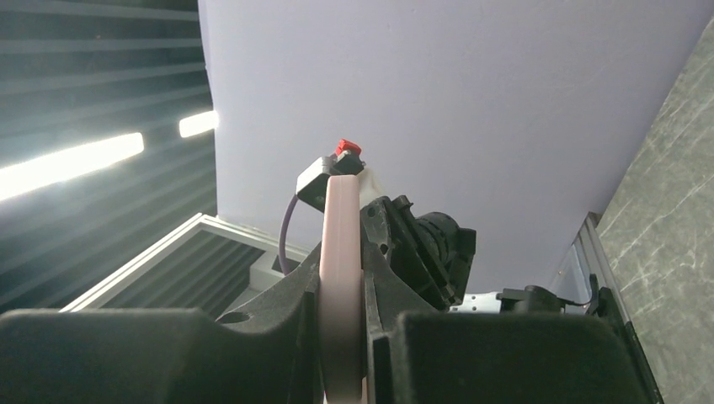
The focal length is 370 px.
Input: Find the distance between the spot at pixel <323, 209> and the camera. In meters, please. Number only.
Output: 0.325
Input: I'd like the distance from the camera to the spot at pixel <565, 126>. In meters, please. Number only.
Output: 0.639
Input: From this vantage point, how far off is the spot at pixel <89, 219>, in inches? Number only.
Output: 79.9
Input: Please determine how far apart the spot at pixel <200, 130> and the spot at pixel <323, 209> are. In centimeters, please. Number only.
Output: 259.8
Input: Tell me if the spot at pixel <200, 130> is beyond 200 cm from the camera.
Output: Yes
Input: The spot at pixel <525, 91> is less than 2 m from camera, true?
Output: Yes
